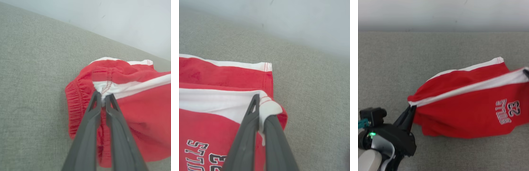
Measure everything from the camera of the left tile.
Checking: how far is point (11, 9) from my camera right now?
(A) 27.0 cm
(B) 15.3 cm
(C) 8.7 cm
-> A
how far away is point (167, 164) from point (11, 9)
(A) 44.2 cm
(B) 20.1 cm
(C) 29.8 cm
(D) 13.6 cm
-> A
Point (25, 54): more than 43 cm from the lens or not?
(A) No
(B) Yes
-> A
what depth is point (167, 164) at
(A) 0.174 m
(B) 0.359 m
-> A
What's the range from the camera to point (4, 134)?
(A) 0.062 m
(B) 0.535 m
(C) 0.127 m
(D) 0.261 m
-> C
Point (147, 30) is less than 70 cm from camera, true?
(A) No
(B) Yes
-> B
